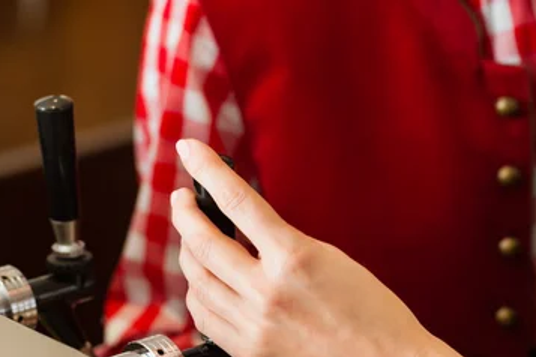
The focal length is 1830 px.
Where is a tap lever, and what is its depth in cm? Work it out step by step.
Pixel: (60, 170)
Edge pixels: (53, 96), (69, 257)
Size in pixels = √((69 − 53)² + (257 − 96)²) = 162 px
Physical size ≈ 9.3 cm
Depth = focal length × physical size / size in pixels = 1830 × 9.3 / 162 = 105.1 cm
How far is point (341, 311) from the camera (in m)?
1.028
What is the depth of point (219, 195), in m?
0.990
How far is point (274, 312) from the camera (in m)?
1.016
